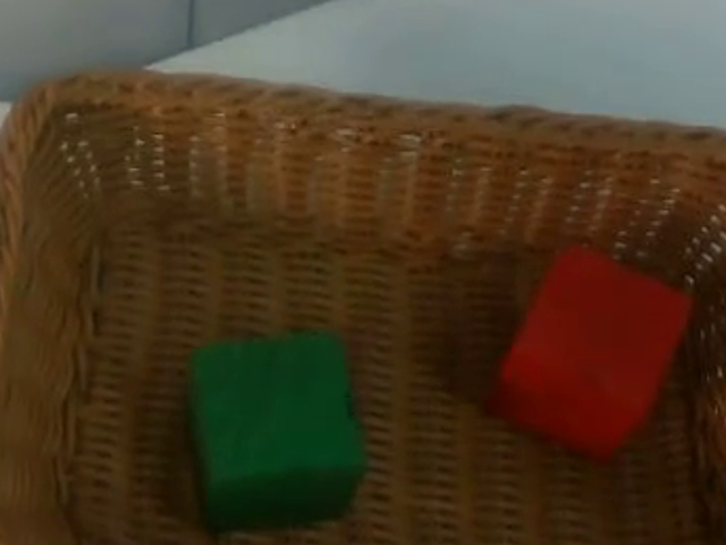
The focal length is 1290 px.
What's the depth of the red cube at (594, 350) in this frame? In meters, please.

0.430 m

What distance is the point at (699, 537) from the camera at? In meters, please.

0.460 m

Please report the distance between the lens and the green cube at (276, 430). In meters, please.

0.398 m

Give me the depth of the point at (396, 344). In meters, please.

0.481 m

How far away does the point at (510, 230) sit from the point where this was shot? In meters, please.

0.499 m

